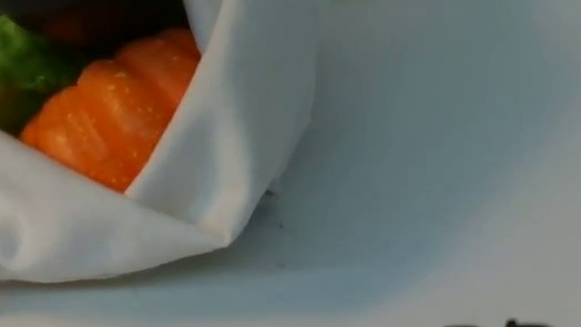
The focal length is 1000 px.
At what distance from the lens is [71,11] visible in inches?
13.57

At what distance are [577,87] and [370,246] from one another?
0.146m

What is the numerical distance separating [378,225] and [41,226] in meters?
0.129

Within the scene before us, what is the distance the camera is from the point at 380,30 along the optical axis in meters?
0.522

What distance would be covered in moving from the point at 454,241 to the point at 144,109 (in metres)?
0.125

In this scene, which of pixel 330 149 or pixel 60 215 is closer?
pixel 60 215

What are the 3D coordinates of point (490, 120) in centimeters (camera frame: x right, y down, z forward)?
(8.9, -1.9, 44.4)

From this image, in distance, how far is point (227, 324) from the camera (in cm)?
35.6

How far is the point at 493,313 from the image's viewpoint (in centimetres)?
34.4

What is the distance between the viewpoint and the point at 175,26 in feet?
1.228

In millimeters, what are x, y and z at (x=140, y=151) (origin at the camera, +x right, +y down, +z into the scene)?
(-47, -4, 337)

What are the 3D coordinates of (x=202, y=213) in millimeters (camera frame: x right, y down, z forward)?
(-28, 16, 335)

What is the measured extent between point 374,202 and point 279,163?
2.46 inches

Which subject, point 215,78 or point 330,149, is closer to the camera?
point 215,78

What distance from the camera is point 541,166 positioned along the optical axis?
411 mm

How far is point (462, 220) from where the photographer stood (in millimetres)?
389

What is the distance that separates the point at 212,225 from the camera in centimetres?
33.2

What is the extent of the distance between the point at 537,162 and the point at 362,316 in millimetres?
114

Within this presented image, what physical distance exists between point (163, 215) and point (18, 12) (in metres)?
0.084

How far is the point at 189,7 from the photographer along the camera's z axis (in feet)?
1.091
